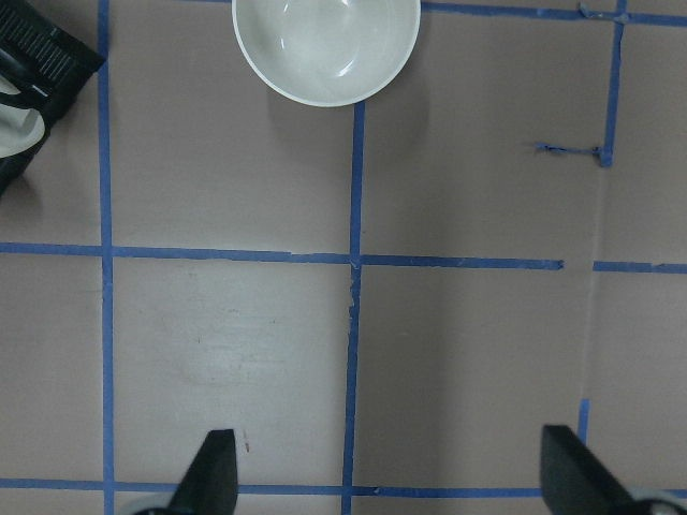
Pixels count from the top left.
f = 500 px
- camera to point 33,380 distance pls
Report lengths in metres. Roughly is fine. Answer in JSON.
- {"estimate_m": 0.49}
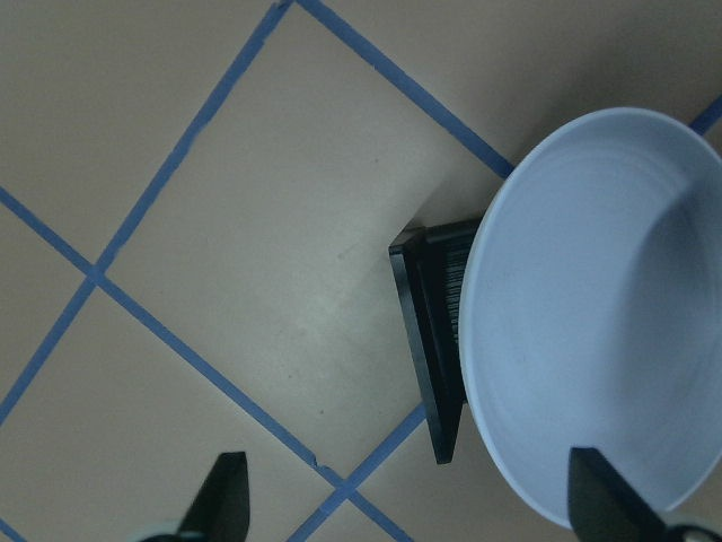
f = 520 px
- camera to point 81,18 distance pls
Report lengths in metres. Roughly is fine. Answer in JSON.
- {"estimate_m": 0.32}
